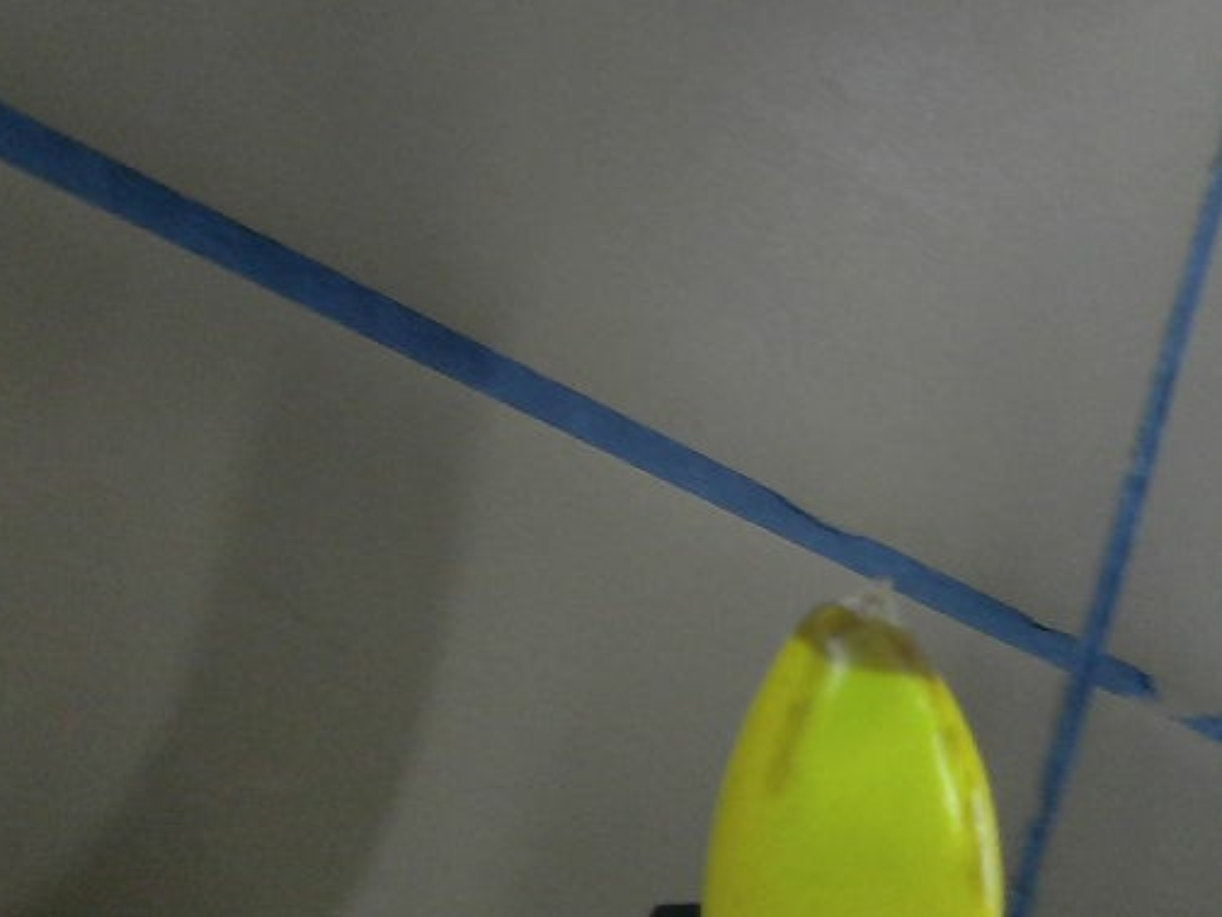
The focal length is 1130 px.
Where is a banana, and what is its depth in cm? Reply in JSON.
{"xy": [857, 835], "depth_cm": 13.6}
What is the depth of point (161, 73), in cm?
23.2
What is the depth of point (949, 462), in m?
0.316
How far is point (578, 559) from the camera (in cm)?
26.8
